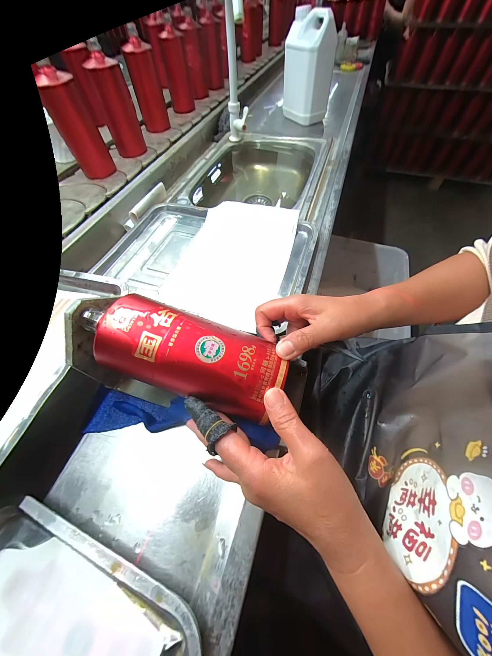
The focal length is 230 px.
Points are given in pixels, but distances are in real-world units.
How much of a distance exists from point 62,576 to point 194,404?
21.2 centimetres

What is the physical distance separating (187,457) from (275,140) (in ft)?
3.03

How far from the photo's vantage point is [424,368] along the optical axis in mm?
194

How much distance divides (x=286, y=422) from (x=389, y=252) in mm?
1180

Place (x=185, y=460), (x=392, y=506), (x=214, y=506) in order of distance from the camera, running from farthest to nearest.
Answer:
(x=185, y=460) → (x=214, y=506) → (x=392, y=506)

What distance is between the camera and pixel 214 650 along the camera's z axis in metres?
0.19

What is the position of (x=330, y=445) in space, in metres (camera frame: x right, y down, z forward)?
(0.108, 0.150, 0.292)

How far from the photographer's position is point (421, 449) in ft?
0.66

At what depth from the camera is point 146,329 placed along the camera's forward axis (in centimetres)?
20.5

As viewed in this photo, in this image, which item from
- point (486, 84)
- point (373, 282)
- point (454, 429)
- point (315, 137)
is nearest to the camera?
point (454, 429)

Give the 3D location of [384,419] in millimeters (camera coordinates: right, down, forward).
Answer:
(131, 86, 216)

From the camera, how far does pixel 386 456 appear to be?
0.698 ft

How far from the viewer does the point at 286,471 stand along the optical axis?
0.552 ft

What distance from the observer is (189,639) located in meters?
0.18

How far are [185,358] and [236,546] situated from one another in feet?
0.62

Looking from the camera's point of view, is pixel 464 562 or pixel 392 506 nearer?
pixel 464 562

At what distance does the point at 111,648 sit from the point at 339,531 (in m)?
0.22

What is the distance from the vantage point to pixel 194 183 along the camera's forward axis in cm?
64.0

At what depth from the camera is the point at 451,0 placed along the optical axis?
1.14 metres

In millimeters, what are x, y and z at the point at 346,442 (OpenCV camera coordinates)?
(118, 135, 269)

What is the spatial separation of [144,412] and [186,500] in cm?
11.2

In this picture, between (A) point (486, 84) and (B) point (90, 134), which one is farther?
(A) point (486, 84)
